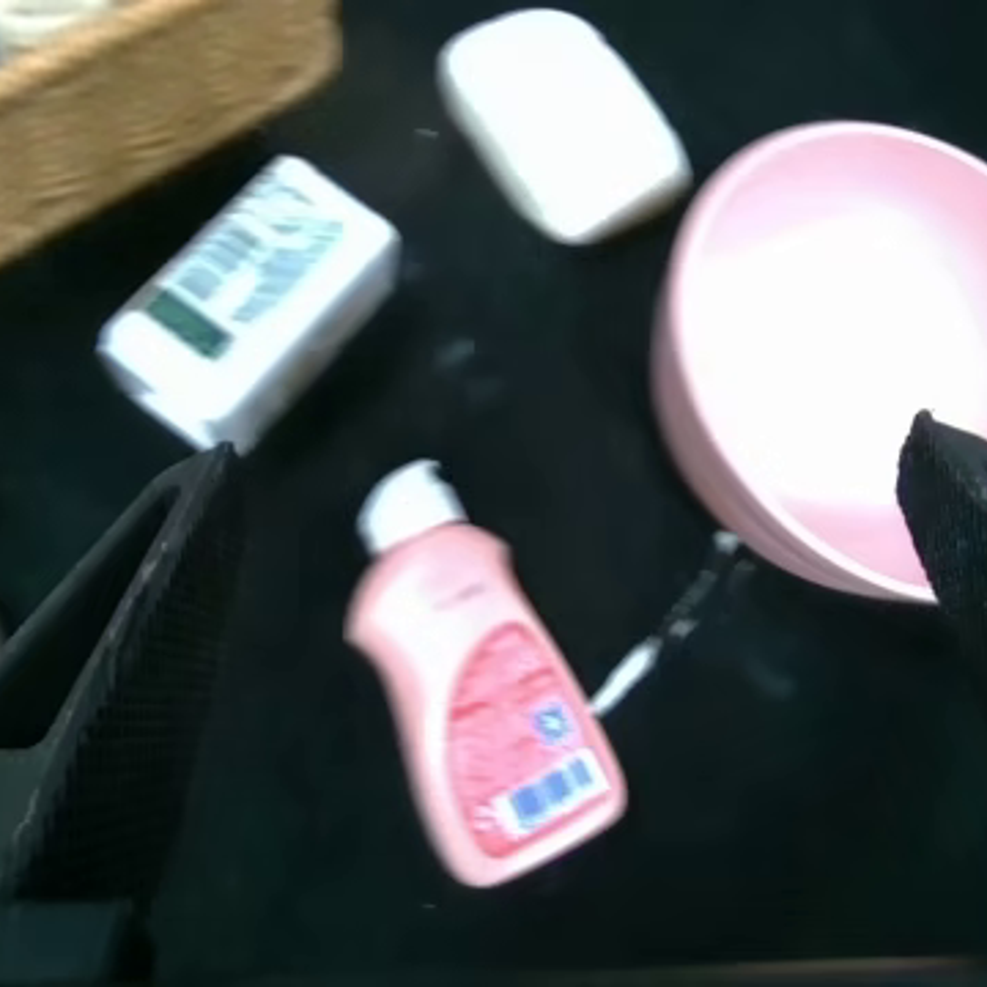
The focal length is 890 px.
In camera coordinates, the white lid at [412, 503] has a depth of 0.26 m.
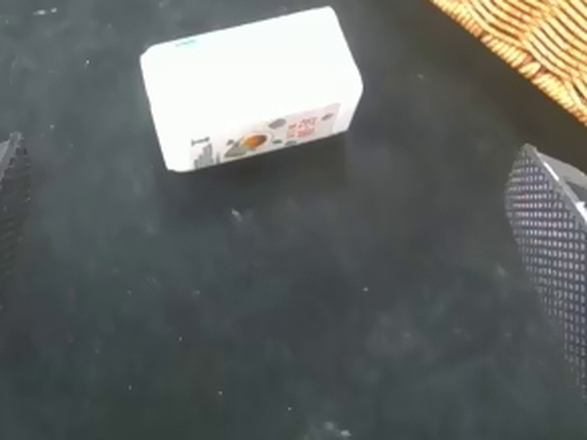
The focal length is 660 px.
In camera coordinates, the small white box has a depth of 0.25 m.
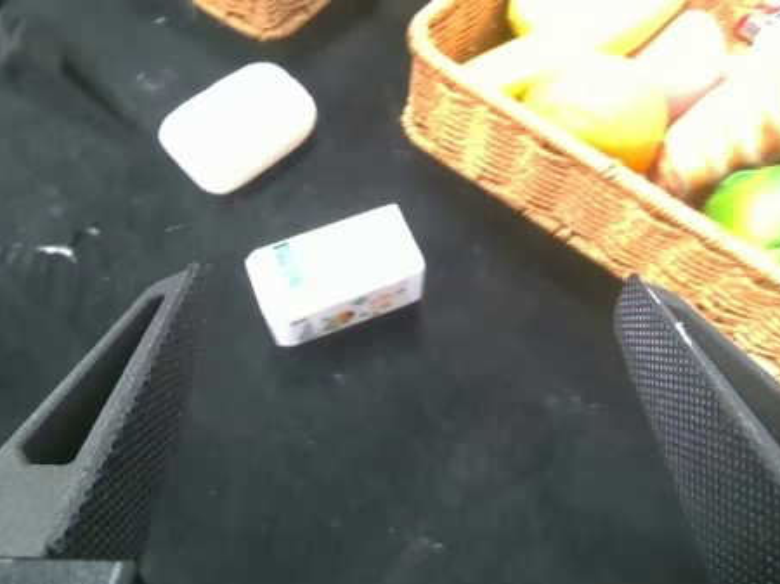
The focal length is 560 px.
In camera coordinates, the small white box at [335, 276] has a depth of 0.28 m.
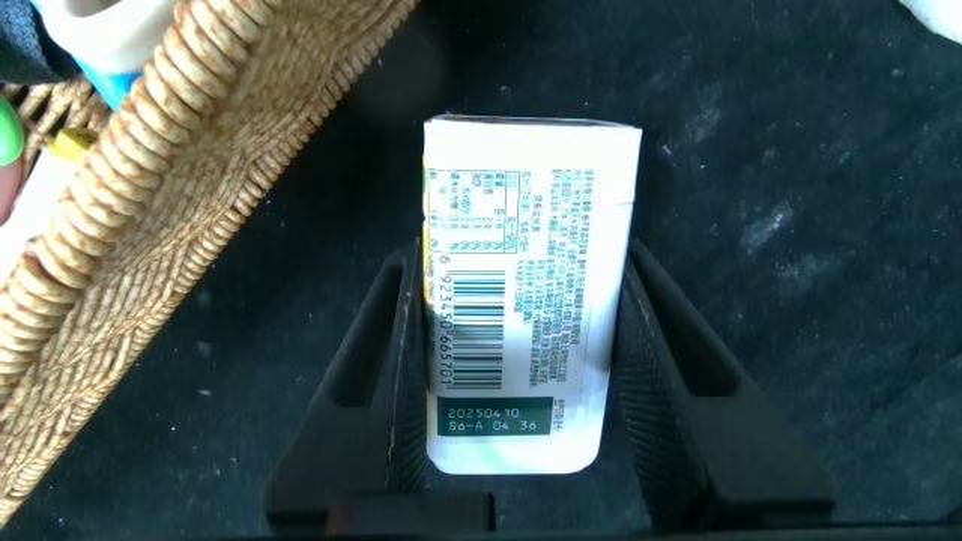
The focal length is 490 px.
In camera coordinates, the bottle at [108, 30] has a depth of 0.06 m.
